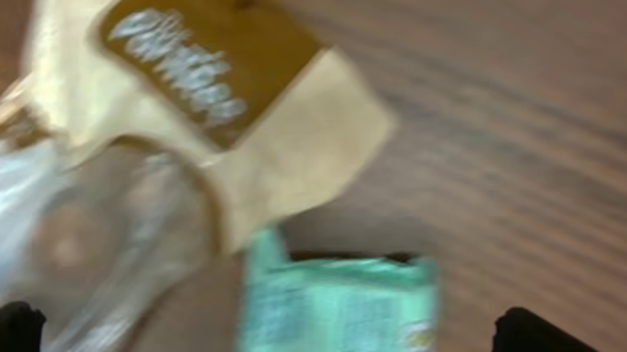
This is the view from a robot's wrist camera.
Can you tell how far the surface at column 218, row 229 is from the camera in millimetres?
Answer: 193
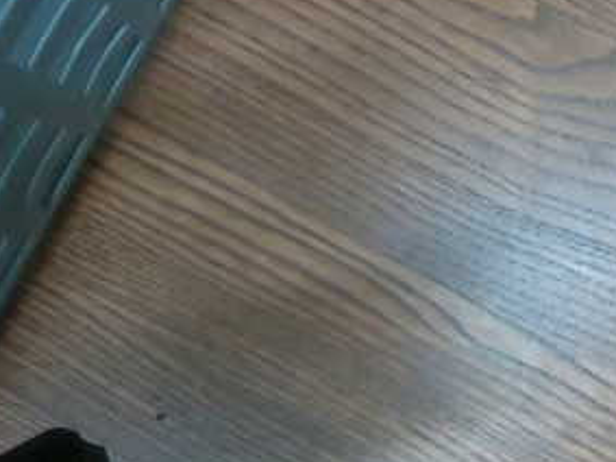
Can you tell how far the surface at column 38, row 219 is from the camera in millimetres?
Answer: 272
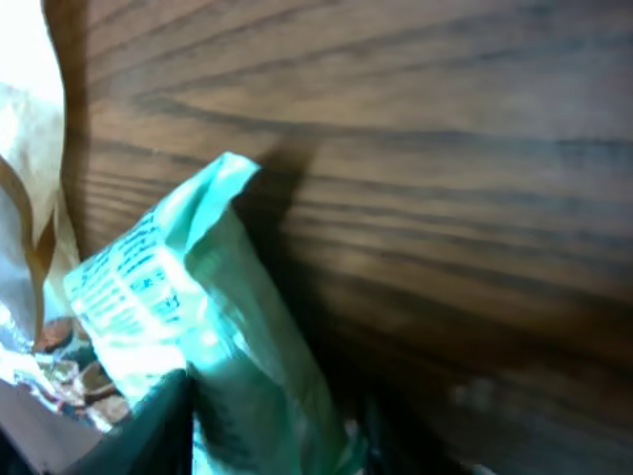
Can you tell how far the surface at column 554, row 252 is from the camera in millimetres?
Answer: 64
